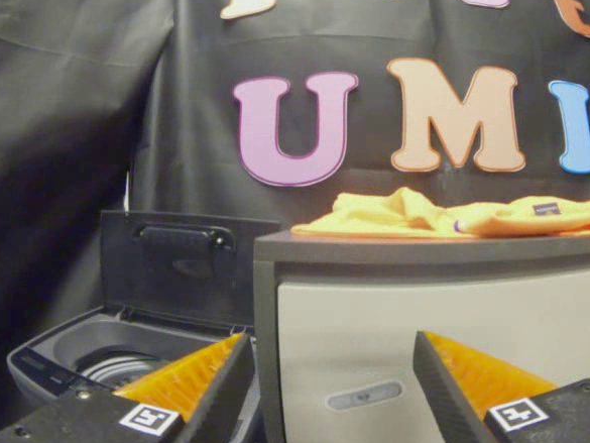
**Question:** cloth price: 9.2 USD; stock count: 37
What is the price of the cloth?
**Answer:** The cloth costs 9.2 USD.

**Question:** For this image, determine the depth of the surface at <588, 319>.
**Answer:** I'd say 16.5 centimetres.

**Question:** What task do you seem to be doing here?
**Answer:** It isn't clear, but I may be about to handle the yellow cloth or open the cabinet.

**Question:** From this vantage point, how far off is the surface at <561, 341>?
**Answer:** 17.0 centimetres from the camera.

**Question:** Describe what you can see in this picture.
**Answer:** A gripper with two orange fingers faces a grey cabinet with a yellow cloth on top, beside an open-lidded black and grey appliance, with colourful letters on a black backdrop behind.

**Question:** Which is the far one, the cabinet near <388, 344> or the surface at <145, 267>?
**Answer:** The surface at <145, 267> is deeper.

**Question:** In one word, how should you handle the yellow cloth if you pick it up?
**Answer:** Gently

